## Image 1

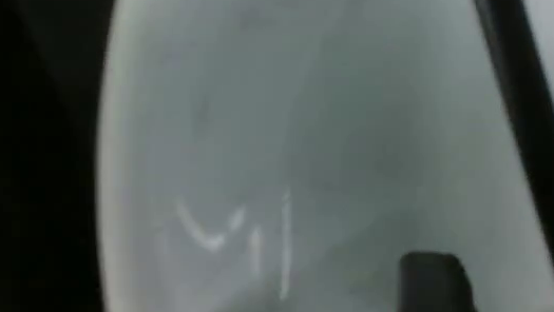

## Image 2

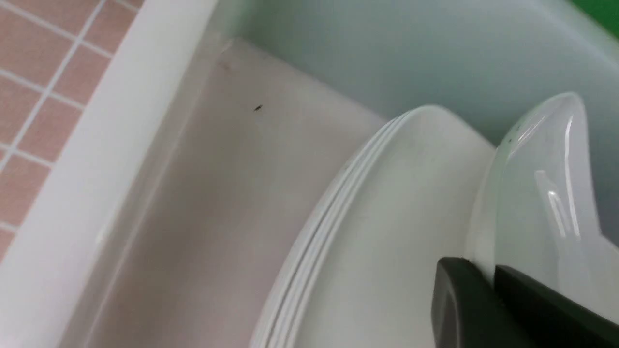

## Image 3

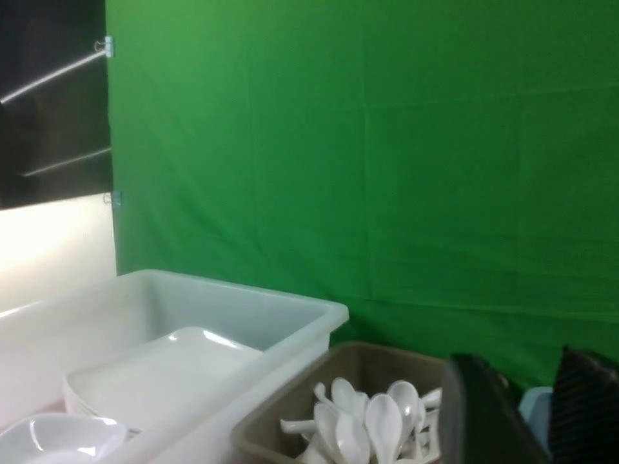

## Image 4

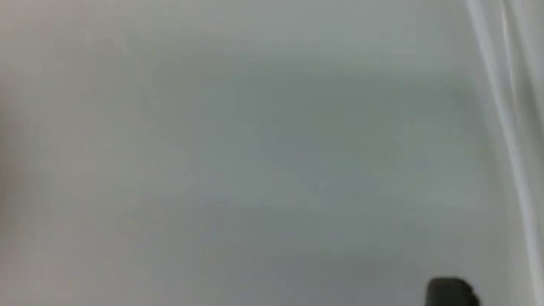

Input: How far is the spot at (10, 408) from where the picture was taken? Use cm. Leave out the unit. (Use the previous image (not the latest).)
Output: 77.3
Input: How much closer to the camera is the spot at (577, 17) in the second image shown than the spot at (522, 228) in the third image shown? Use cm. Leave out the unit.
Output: 47.3
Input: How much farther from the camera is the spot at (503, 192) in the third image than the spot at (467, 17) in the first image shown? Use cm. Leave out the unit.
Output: 57.3
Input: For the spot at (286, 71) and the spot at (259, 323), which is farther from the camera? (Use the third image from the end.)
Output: spot at (286, 71)
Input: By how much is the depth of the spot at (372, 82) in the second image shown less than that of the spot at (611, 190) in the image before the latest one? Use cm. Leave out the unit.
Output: 34.0
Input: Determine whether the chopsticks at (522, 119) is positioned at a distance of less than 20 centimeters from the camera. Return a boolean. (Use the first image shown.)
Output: True
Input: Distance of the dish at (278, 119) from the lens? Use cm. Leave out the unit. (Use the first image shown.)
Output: 13.4
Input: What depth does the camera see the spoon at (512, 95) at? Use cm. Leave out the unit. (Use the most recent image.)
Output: 17.8
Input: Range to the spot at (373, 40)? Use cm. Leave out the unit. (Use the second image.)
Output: 27.6
